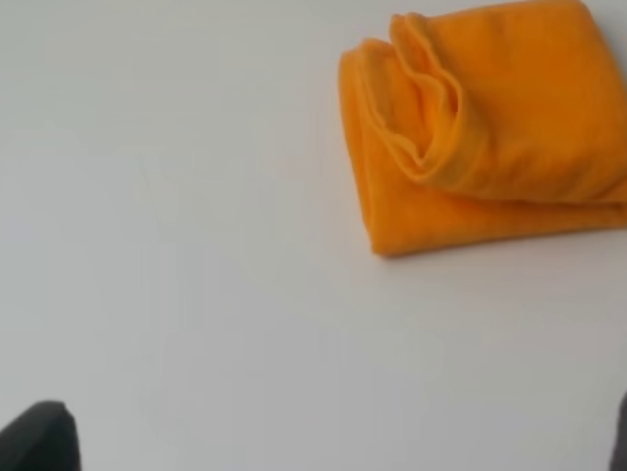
The spot at pixel (348, 133) vs the spot at pixel (472, 462): how much deeper into the scene is the first? A rough figure will do. Reply in plain English. by 0.10 meters
Need depth of the spot at pixel (405, 339) from the camera. A rough figure will do. Reply in plain English. 0.51 meters.
From this vantage point, how far off is the spot at pixel (385, 257)? A rough figure will do. Reply in plain English. Roughly 0.53 meters from the viewpoint.
From where this photo was taken, how far away is the spot at pixel (209, 249)? A rough figure will do. Reply in plain English. 0.54 meters, roughly.
